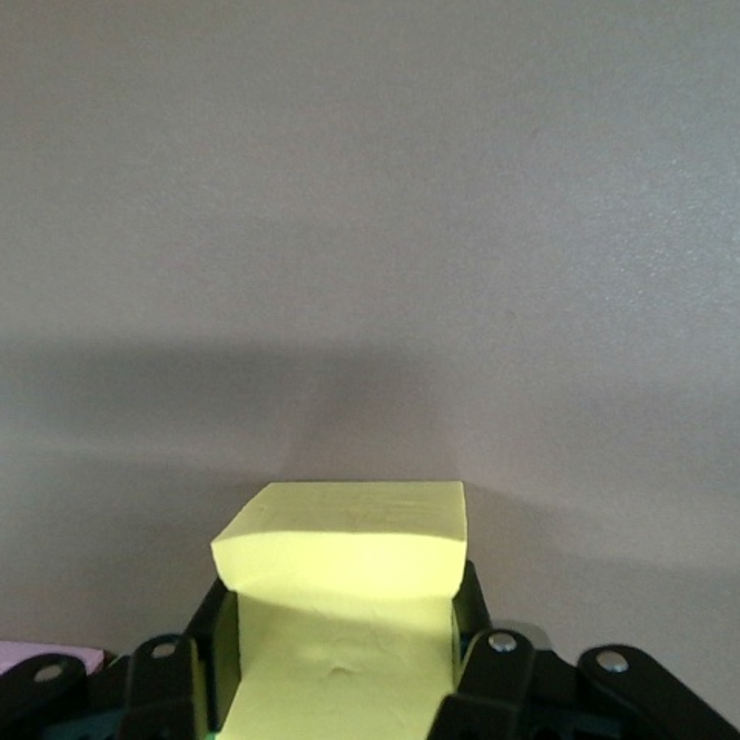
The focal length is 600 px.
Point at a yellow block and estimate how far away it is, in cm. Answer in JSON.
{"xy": [344, 571], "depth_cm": 13.0}
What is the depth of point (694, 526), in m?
0.182
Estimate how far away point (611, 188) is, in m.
0.175
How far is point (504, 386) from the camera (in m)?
0.184
